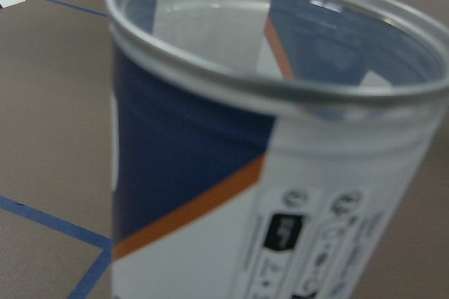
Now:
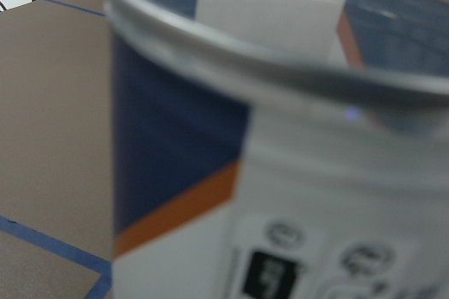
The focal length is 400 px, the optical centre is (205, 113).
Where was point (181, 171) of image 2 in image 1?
moved
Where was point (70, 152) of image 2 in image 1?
[70, 142]
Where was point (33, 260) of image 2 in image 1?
[40, 237]
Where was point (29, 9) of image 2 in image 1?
[25, 7]
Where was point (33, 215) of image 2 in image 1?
[38, 198]
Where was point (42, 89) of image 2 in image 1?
[42, 84]
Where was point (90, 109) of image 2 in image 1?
[88, 102]
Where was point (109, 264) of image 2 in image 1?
[109, 240]
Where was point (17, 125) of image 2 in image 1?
[19, 117]
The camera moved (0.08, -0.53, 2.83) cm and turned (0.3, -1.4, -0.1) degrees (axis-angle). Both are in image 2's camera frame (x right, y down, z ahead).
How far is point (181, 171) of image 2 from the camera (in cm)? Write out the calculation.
Match in image 1: it moved, so can't triangulate
Depth by eye ≈ 8.8 cm
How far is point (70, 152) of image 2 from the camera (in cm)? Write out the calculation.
Match in image 1: (70, 142)
Lens distortion: small
Corrected for the turn = (70, 142) rotated by (-0.3, 1.4, 0.1) degrees = (81, 144)
Disparity in x = 81 - 70 = 11 px
Pixels from centre = 81 - 205 = -124 px
Depth = (focal length × move right - pixels from centre × move ahead) / disparity = (400 × 0.08 - (-124) × 2.83) / 11 = (32 - (-350.92)) / 11 = 382.92 / 11 = 34.8 cm
